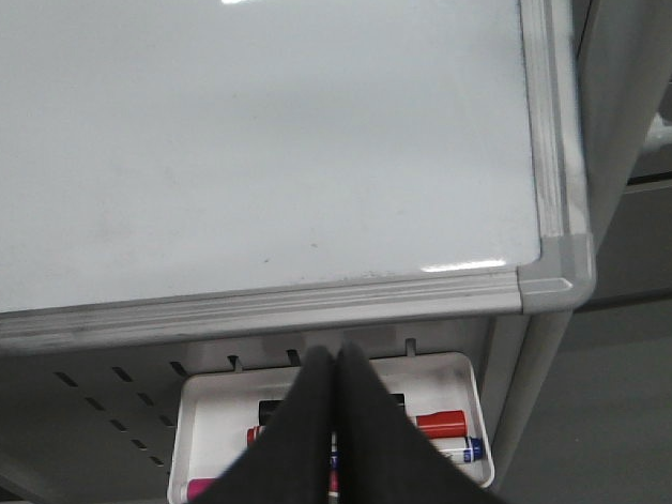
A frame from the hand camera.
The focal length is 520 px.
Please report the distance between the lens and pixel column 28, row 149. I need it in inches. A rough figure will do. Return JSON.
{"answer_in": 9}
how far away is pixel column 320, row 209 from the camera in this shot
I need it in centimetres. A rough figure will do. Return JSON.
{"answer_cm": 23}
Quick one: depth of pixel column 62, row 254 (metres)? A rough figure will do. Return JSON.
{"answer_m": 0.23}
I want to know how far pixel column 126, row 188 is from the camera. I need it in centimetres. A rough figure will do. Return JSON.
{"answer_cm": 23}
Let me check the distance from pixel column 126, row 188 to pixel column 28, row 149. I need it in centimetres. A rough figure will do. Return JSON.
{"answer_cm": 5}
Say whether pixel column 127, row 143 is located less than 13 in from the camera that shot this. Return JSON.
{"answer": true}
